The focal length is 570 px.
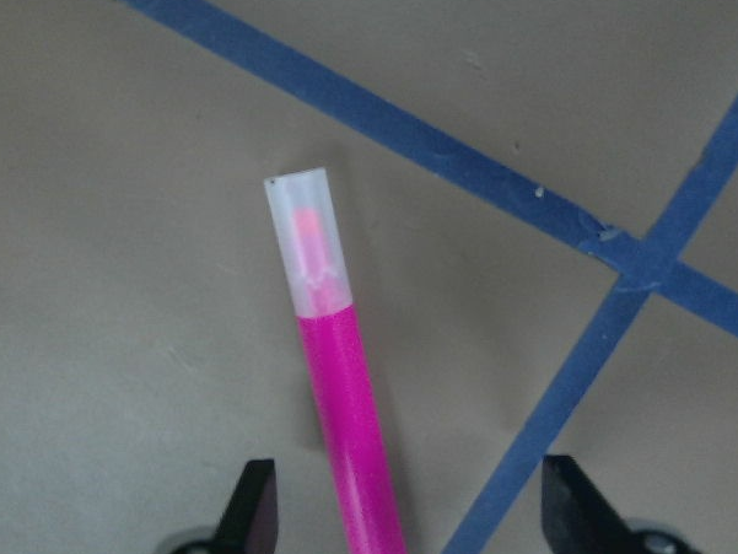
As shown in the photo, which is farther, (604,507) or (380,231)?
(380,231)

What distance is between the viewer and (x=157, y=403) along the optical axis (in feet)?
0.531

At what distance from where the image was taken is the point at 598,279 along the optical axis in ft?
0.493

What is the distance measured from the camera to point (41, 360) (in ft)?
0.526

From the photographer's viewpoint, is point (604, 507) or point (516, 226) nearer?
point (604, 507)

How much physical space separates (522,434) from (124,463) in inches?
4.52

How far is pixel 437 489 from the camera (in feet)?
0.540

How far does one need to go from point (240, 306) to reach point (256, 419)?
0.109ft

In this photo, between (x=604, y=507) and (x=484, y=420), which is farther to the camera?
(x=484, y=420)

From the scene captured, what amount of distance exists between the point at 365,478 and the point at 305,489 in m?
0.021

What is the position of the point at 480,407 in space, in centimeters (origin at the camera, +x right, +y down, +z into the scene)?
(3.1, 3.6, 15.9)

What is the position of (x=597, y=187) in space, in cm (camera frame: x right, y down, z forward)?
(5.8, -2.3, 14.5)

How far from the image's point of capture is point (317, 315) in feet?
0.478

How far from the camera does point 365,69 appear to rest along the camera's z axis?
0.141 m

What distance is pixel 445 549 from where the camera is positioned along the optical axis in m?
0.169

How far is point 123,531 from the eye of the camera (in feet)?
0.560

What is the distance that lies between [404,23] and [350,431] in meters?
0.105

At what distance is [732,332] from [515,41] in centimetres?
9.5

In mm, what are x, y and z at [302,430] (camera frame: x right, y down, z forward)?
(-19, 44, 162)

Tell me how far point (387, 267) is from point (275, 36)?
0.211ft

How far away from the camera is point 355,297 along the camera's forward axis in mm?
154
